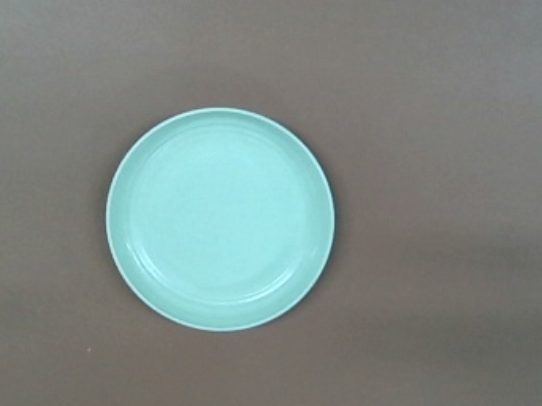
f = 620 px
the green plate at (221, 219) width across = 198 mm
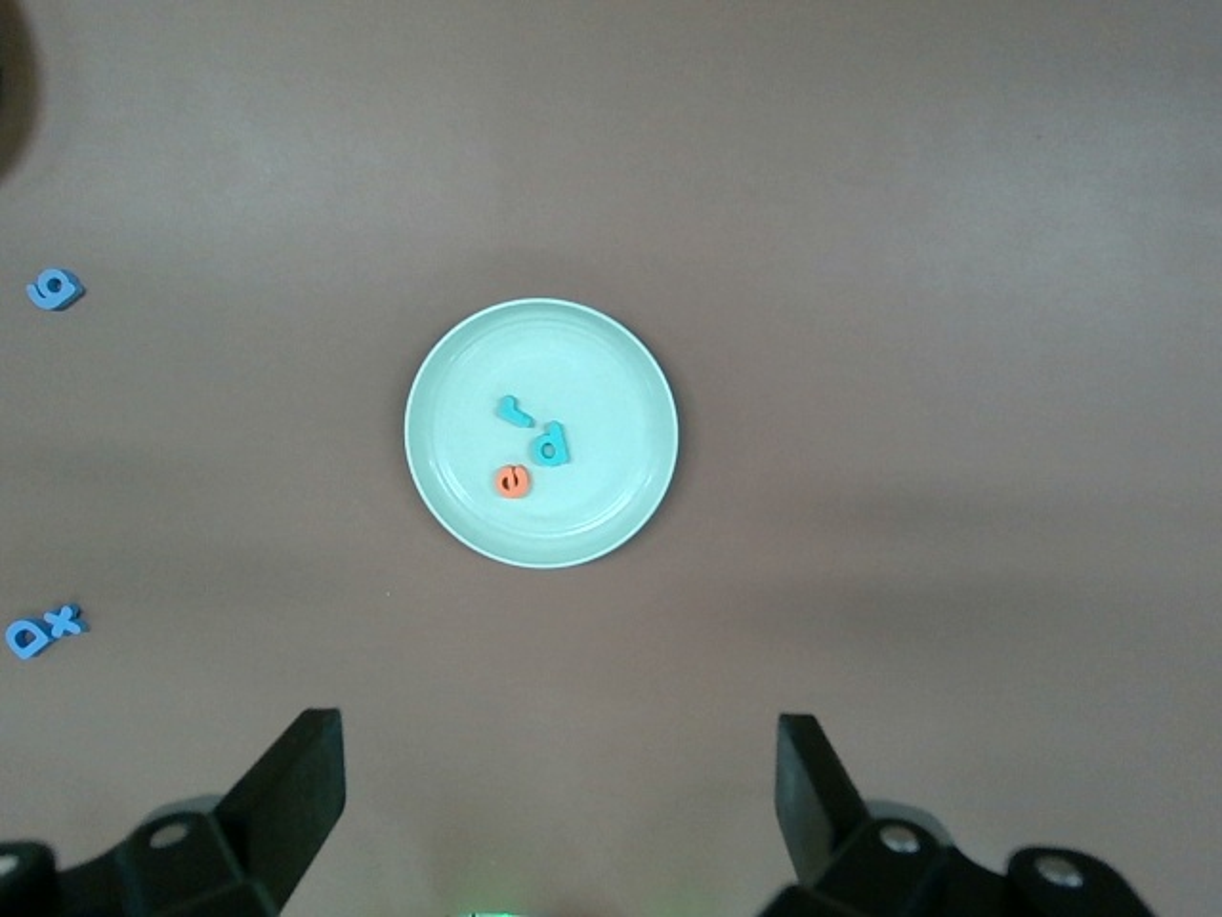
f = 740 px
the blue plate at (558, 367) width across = 198 mm
